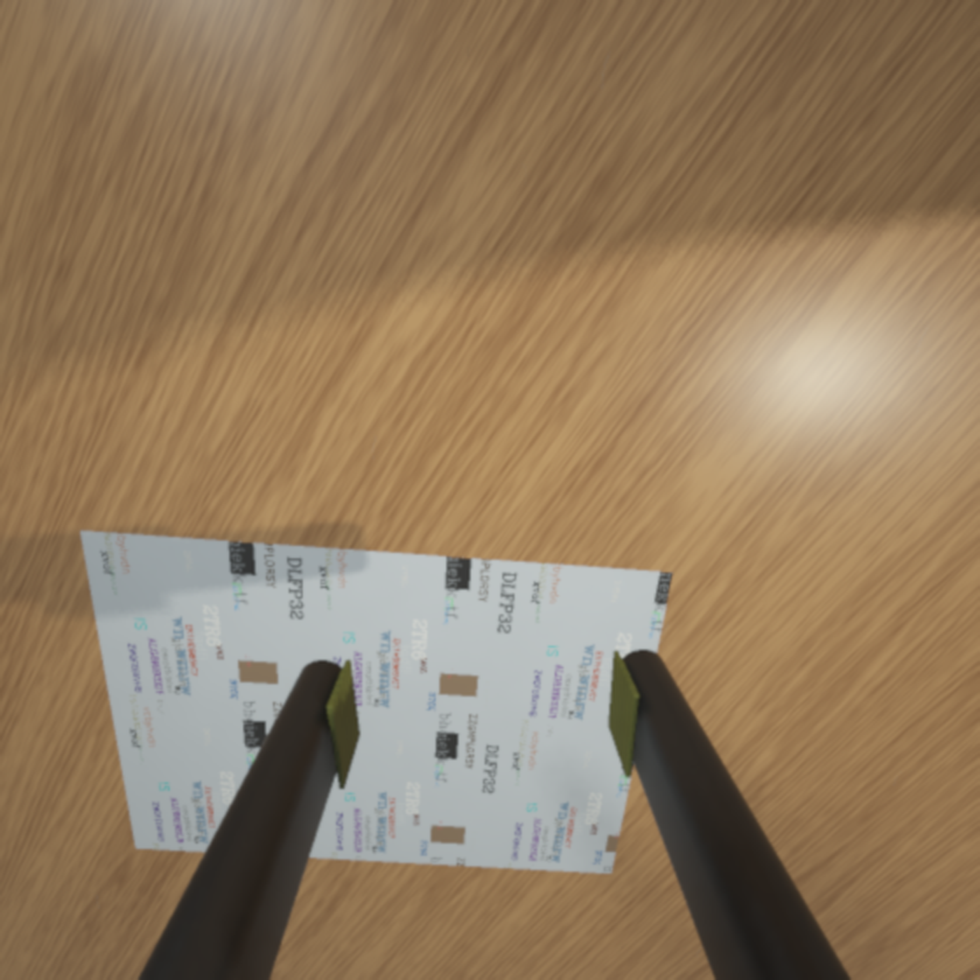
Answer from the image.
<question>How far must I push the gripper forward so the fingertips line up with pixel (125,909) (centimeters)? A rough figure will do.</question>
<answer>about 11 centimeters</answer>
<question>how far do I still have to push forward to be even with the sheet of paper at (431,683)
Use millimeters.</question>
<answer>about 112 millimeters</answer>
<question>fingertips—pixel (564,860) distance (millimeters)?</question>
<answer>about 251 millimeters</answer>
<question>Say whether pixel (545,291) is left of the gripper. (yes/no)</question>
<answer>no</answer>
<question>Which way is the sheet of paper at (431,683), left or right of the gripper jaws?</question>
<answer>left</answer>
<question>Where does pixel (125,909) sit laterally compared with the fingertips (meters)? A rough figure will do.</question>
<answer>left 0.23 meters</answer>
